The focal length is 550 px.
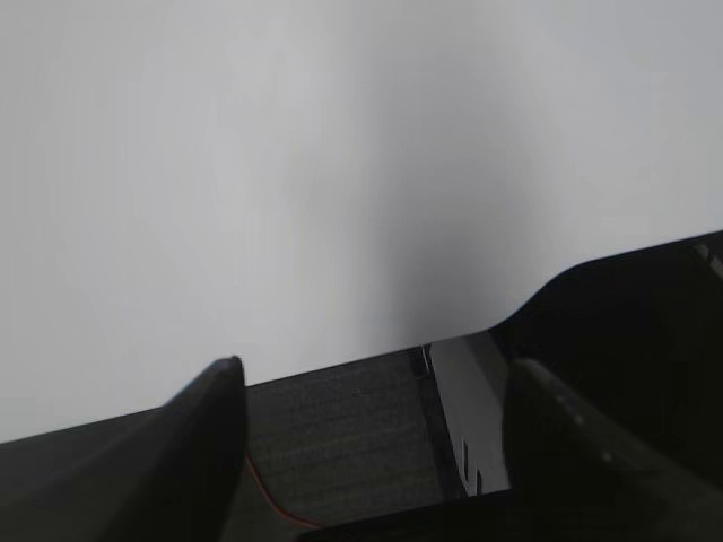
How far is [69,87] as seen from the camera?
254 millimetres

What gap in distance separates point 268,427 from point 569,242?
1.05 meters

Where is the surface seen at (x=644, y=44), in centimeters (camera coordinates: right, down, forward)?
(12.5, -9.1, 24.8)

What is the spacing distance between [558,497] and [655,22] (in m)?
0.23

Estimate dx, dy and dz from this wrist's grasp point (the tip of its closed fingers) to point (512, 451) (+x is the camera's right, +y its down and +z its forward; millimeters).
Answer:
(28, 5, -7)

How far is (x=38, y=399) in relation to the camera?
29.2 centimetres

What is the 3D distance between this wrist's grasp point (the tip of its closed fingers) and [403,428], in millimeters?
1129

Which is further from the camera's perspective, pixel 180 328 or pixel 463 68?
pixel 180 328

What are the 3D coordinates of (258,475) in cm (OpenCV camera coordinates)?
(-22.7, 49.5, 122.5)

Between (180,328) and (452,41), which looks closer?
(452,41)

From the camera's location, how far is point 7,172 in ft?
0.87

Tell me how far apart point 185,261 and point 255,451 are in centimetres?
104.9

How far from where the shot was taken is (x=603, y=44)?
0.25 meters

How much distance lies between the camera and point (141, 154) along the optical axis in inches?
10.30

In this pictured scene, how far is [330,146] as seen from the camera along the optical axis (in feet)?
0.85

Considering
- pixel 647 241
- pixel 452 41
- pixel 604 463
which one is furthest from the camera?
pixel 647 241

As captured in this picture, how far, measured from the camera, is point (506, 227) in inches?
10.59

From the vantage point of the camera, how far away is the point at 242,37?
0.815 ft

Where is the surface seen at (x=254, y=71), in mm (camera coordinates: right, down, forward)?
(-48, -81, 252)

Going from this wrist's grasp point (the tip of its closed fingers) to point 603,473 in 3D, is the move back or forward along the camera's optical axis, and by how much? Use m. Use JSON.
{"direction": "back", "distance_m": 0.044}

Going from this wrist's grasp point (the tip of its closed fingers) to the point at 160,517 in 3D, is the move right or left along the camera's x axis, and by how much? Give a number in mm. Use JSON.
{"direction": "left", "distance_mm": 30}

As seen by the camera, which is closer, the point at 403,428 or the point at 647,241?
the point at 647,241

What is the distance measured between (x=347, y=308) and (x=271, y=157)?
0.08m

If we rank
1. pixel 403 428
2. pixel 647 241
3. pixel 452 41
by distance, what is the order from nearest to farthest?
pixel 452 41, pixel 647 241, pixel 403 428

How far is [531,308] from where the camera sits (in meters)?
0.30

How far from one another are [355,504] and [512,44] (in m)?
1.20

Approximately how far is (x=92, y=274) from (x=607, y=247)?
25.3 centimetres
